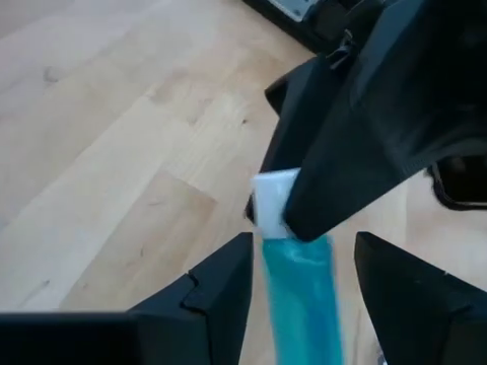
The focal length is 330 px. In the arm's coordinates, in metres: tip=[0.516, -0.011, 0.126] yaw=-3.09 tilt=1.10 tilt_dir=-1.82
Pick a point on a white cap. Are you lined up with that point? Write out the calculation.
White cap: pixel (273, 183)
Where the gripper would land if it went straight down: (302, 243)
Error right in the picture: about -0.020 m
Error up in the picture: about 0.008 m
Picture right, in the arm's axes = (cos(yaw), sin(yaw)) = (cos(-3.09), sin(-3.09)) = (-0.999, -0.052)
Picture up, in the arm's axes = (-sin(yaw), cos(yaw)) = (0.052, -0.999)
Move = error right * picture right + error up * picture up = -0.020 * (-0.999, -0.052) + 0.008 * (0.052, -0.999) = (0.020, -0.007) m
Target = tip + move = (0.516, -0.011) + (0.020, -0.007) = (0.536, -0.018) m
Distance to move = sqrt(0.020^2 + (-0.007)^2) = 0.021 m
Lined up (within 0.02 m)? 0.021 >= 0.02, so no
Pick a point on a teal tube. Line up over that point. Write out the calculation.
Teal tube: pixel (300, 268)
Where the gripper would land if it went straight down: (302, 243)
Error right in the picture: about -0.008 m
Error up in the picture: about -0.014 m
Picture right, in the arm's axes = (cos(yaw), sin(yaw)) = (cos(-3.09), sin(-3.09)) = (-0.999, -0.052)
Picture up, in the arm's axes = (-sin(yaw), cos(yaw)) = (0.052, -0.999)
Move = error right * picture right + error up * picture up = -0.008 * (-0.999, -0.052) + (-0.014) * (0.052, -0.999) = (0.007, 0.014) m
Target = tip + move = (0.516, -0.011) + (0.007, 0.014) = (0.523, 0.003) m
Distance to move = sqrt(0.007^2 + 0.014^2) = 0.016 m
Lined up to begin with (within 0.02 m)? 0.016 < 0.02, so yes
